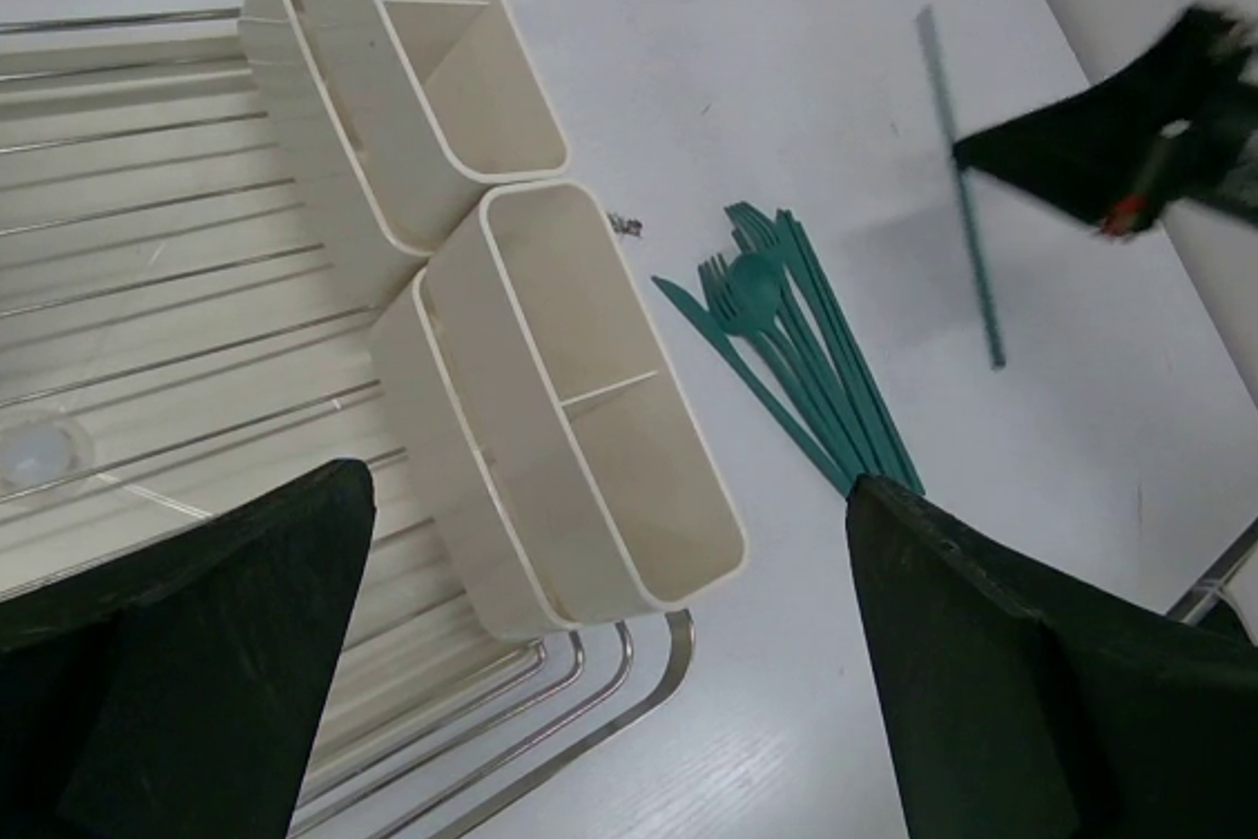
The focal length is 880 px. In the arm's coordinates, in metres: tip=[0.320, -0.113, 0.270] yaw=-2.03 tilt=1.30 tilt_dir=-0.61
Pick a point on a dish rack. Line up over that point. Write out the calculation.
Dish rack: pixel (128, 134)
Going straight down, the gripper lands at: (339, 629)
Gap right in the image ≈ -0.114 m
Gap up in the image ≈ 0.190 m
Image right, in the arm's axes = (cos(yaw), sin(yaw)) = (cos(-2.03), sin(-2.03)) = (-0.443, -0.896)
Image up, in the arm's axes = (-sin(yaw), cos(yaw)) = (0.896, -0.443)
Move = gap right * image right + gap up * image up = -0.114 * (-0.443, -0.896) + 0.190 * (0.896, -0.443) = (0.221, 0.018) m
Target = tip + move = (0.320, -0.113) + (0.221, 0.018) = (0.541, -0.095) m
Length of the move = sqrt(0.221^2 + 0.018^2) = 0.222 m
Lined up before the move (within 0.02 m)? 0.222 >= 0.02, so no
